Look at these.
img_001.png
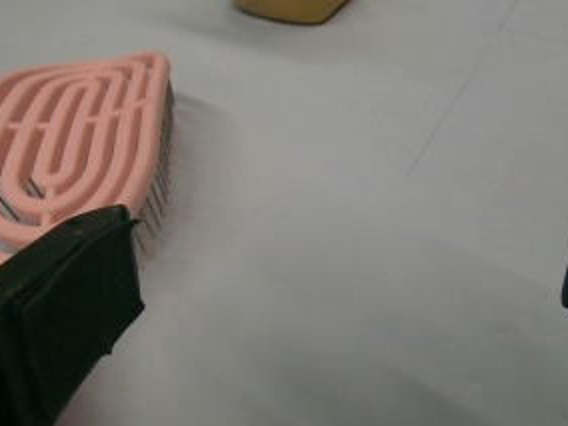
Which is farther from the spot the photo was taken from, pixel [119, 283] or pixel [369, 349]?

pixel [369, 349]

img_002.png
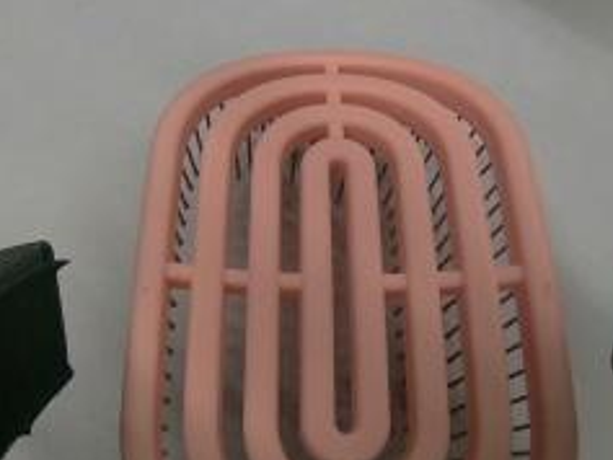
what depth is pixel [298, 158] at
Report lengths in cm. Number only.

12.0

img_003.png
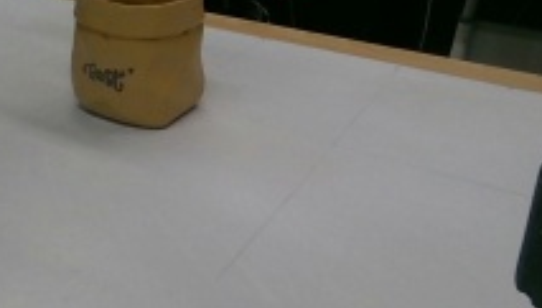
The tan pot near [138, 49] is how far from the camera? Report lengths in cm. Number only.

30.7

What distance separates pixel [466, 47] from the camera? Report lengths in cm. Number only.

166.8

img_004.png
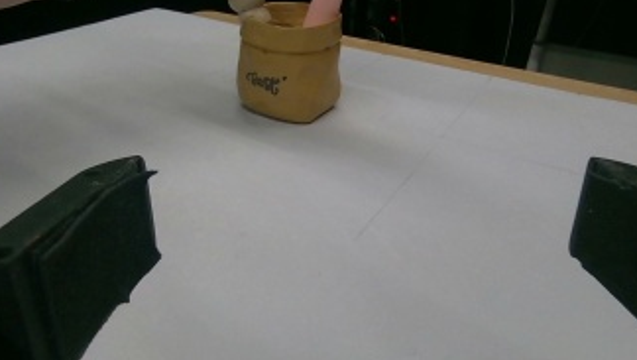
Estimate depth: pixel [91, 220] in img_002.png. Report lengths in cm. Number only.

14.0

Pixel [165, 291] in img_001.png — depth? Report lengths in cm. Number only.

15.3

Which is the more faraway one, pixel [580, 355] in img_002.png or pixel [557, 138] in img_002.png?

pixel [557, 138] in img_002.png

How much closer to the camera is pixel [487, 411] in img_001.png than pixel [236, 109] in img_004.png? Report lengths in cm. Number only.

24.5

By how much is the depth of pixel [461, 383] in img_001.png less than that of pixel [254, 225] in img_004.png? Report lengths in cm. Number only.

11.6

